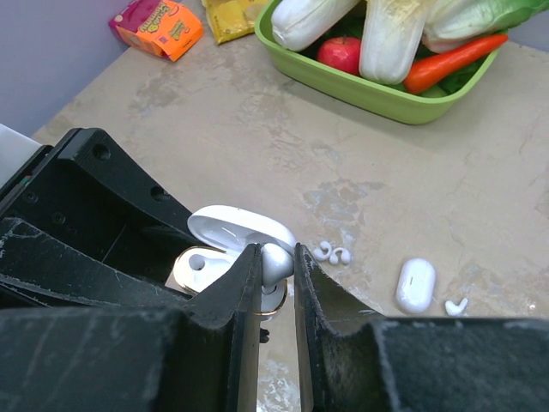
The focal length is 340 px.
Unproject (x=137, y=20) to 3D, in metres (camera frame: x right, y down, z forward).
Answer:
(-0.278, -0.370, 0.646)

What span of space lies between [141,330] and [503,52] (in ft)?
2.35

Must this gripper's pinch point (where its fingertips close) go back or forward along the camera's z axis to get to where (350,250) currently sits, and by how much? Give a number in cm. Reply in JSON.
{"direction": "forward", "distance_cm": 30.0}

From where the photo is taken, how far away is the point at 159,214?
164 mm

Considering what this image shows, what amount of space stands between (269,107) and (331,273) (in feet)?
0.98

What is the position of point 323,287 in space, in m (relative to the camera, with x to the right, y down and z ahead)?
(0.012, 0.021, 0.094)

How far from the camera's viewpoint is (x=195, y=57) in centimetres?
64.2

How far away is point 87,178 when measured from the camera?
15.1cm

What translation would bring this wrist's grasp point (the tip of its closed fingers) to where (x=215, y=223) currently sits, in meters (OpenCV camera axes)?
(-0.028, -0.012, 0.002)

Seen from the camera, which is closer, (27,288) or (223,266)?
(27,288)

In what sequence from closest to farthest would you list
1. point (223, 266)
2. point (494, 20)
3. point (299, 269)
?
1. point (299, 269)
2. point (223, 266)
3. point (494, 20)

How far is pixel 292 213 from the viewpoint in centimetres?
48.1

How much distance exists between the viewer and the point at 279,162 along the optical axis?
520mm

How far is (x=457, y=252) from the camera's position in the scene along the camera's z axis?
432mm

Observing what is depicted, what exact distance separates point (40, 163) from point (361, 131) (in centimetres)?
45.9

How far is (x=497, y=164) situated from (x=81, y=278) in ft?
1.73

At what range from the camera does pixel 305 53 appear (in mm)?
536

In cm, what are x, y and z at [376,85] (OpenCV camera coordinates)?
(13.1, -17.3, 46.3)

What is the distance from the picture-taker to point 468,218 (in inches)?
17.69

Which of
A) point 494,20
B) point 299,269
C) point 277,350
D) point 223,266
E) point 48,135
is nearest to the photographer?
point 299,269

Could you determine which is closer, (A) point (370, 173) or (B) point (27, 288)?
(B) point (27, 288)

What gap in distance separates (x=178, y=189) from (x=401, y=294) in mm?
351

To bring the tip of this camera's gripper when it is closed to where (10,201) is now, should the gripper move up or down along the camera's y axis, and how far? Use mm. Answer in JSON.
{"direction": "up", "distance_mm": 22}

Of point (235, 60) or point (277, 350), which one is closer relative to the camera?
point (277, 350)

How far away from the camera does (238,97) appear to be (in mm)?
587

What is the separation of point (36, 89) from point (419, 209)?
0.69 m

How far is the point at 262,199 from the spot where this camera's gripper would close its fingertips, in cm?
35.0
